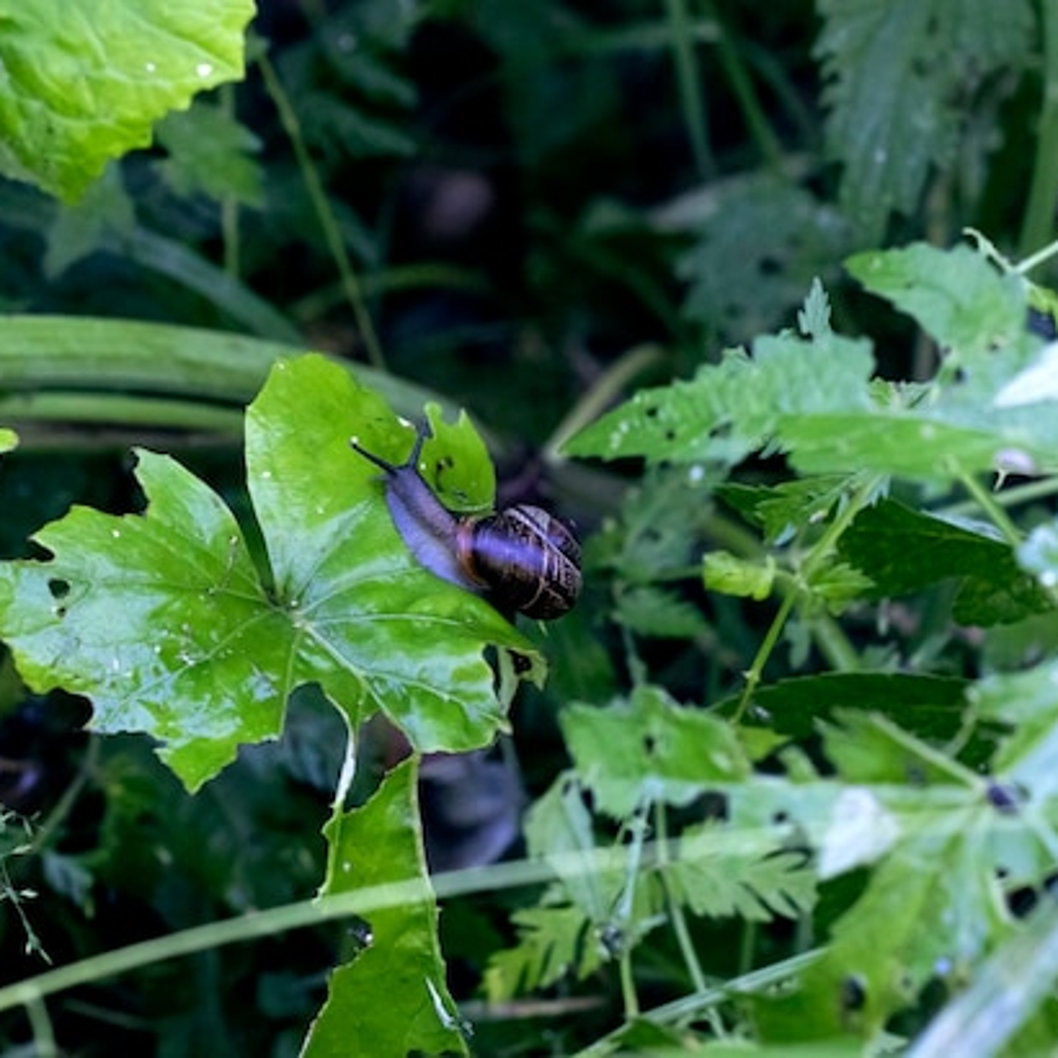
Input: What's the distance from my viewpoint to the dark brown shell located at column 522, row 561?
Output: 15.6 inches
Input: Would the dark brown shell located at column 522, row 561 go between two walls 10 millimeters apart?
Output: no
